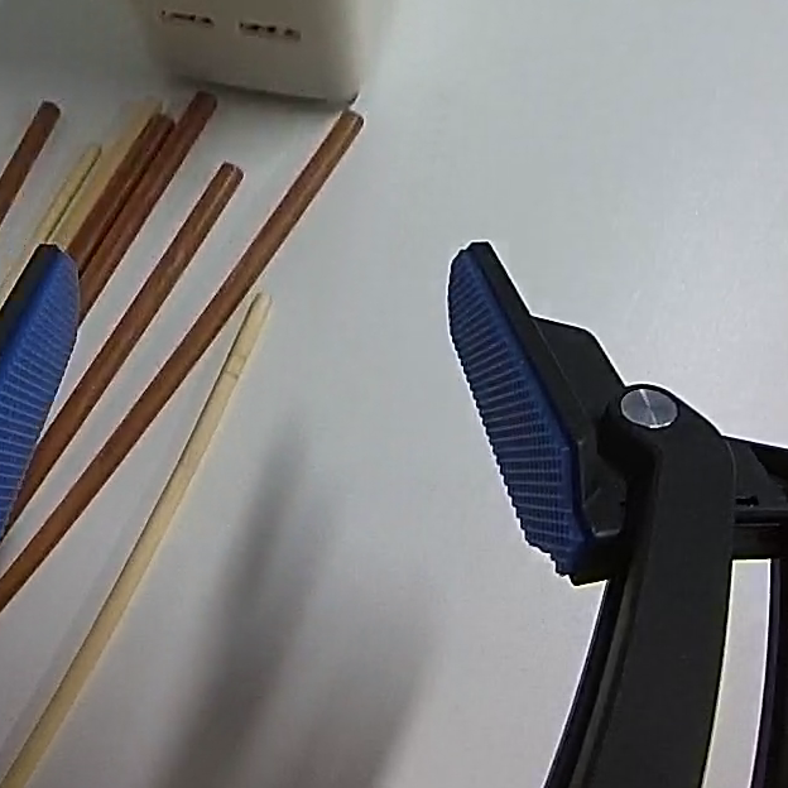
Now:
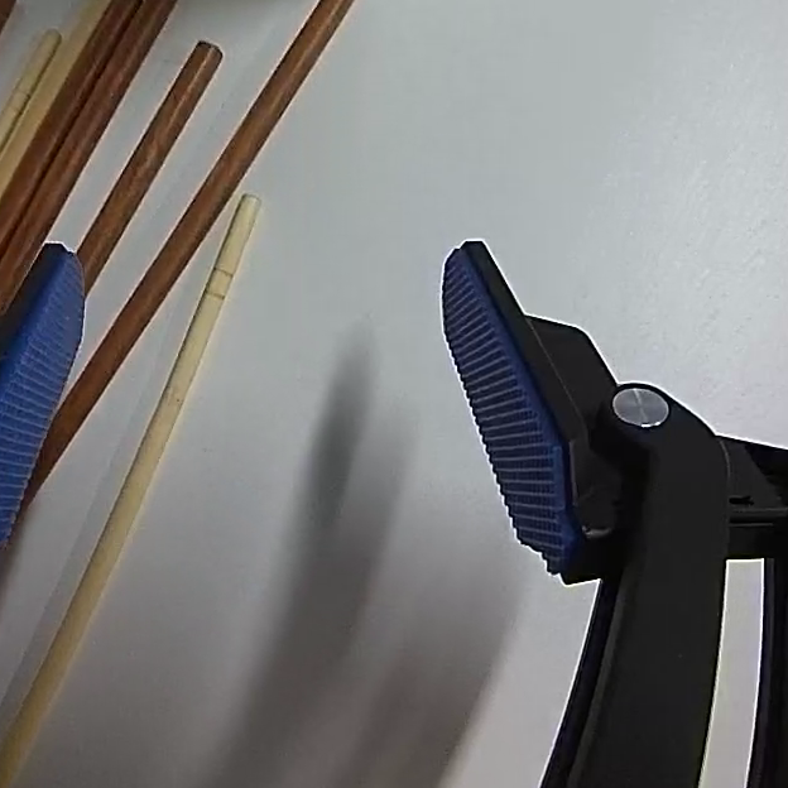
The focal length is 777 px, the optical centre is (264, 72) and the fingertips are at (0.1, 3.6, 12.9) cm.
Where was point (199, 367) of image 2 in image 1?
[214, 436]
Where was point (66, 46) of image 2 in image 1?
[105, 157]
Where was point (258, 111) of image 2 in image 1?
[273, 222]
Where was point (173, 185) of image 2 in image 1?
[197, 281]
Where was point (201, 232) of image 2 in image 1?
[220, 323]
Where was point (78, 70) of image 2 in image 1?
[118, 179]
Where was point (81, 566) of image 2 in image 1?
[89, 620]
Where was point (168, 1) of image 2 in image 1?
[197, 127]
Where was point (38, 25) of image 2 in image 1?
[80, 137]
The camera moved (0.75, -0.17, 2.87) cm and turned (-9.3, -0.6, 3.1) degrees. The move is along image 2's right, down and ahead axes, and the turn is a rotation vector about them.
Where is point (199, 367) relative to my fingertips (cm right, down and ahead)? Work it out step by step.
Same point in image 1: (214, 436)
Lens distortion: too large to triangulate
Depth by eye: about 16.4 cm
Right of the camera: about -1.4 cm
Down from the camera: about 6.6 cm
Offset = (right, down, depth) - fingertips = (-1.4, 6.6, 16.4) - (0.1, 3.6, 12.9) = (-1.5, 3.0, 3.5) cm
Between the fingers? no
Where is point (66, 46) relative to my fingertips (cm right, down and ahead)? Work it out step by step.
Same point in image 1: (105, 157)
Lens distortion: small
Without the rotation = (105, 157) rotated by (9.3, 0.6, -3.1) degrees = (116, 39)
Disparity in x = 116 - 66 = 50 px
Pixels from centre = 116 - 264 = -148 px
Depth = (focal length * move right - pixels from centre * move ahead) / disparity = (777 * 0.75 - (-148) * 2.87) / 50 = (582.75 - (-424.76)) / 50 = 1007.51 / 50 = 20.2 cm
Right of the camera: about -5.3 cm
Down from the camera: about -0.7 cm
Offset = (right, down, depth) - fingertips = (-5.3, -0.7, 20.2) - (0.1, 3.6, 12.9) = (-5.4, -4.3, 7.3) cm
Between the fingers? no
